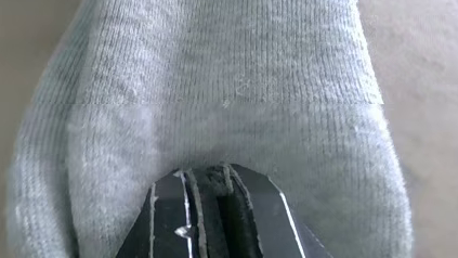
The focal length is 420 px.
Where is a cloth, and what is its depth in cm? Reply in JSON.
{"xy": [213, 47], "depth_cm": 10.5}
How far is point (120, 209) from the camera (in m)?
0.09
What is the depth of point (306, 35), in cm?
10.2
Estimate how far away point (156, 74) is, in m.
0.10
